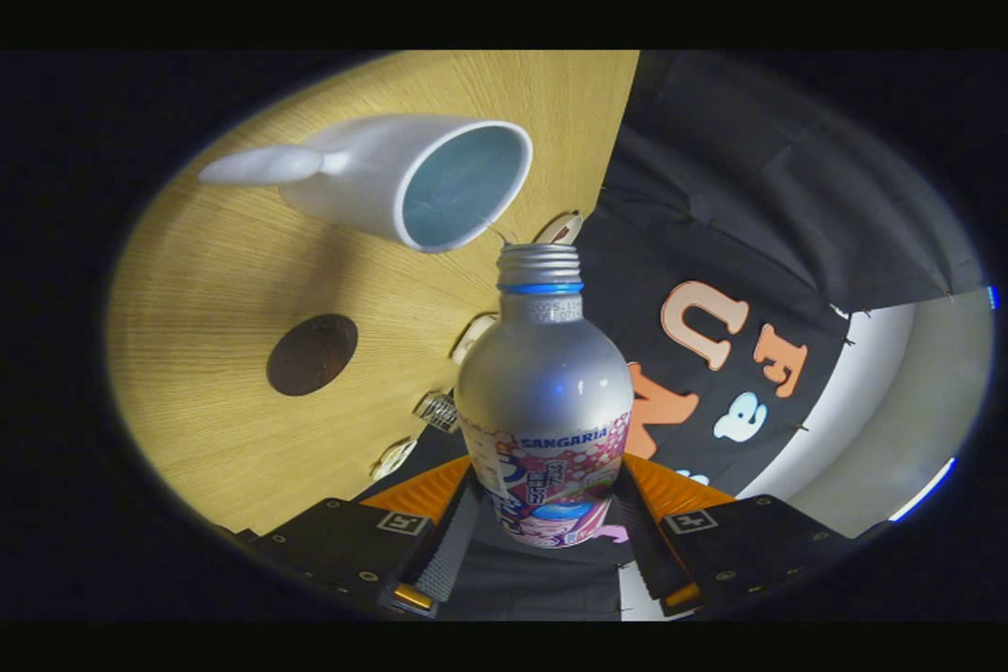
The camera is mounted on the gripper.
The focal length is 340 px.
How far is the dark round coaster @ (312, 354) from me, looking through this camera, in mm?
It's about 248 mm away.
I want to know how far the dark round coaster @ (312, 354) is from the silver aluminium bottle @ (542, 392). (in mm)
About 274 mm, straight-line.
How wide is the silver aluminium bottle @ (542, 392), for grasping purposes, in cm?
Somewhere near 5.3 cm.
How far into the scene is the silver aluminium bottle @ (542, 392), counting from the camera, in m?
Depth: 0.086 m.
